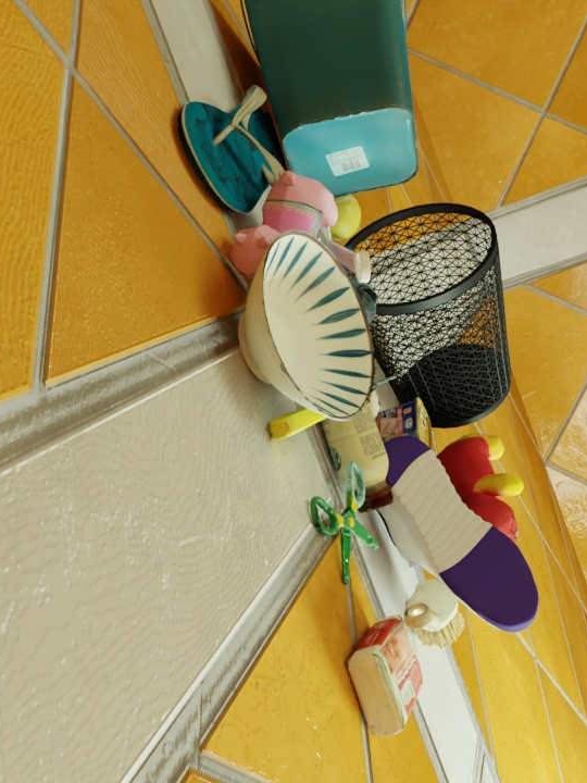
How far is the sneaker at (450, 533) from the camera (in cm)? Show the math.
Edge pixels: (384, 445), (536, 614)
Physical size across the view ≈ 24.9 cm
Apparent size = √((536 - 384)² + (614 - 445)²) = 227 px
Focal length ≈ 1000 px
Distance = focal length × physical size / apparent size = 1000 × 24.9 / 227 = 109.7 cm
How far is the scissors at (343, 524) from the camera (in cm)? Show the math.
Edge pixels: (356, 463), (345, 584)
Physical size across the view ≈ 11.9 cm
Apparent size = √((356 - 345)² + (584 - 463)²) = 121 px
Distance = focal length × physical size / apparent size = 1000 × 11.9 / 121 = 98.3 cm
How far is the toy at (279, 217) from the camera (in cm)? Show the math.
Edge pixels: (229, 258), (329, 191)
Physical size across the view ≈ 11.9 cm
Apparent size = √((329 - 229)² + (258 - 191)²) = 120 px
Distance = focal length × physical size / apparent size = 1000 × 11.9 / 120 = 99.2 cm
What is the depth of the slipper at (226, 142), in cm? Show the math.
Edge pixels: (214, 105), (242, 213)
Physical size across the view ≈ 11.6 cm
Apparent size = √((242 - 214)² + (213 - 105)²) = 112 px
Distance = focal length × physical size / apparent size = 1000 × 11.6 / 112 = 103.6 cm
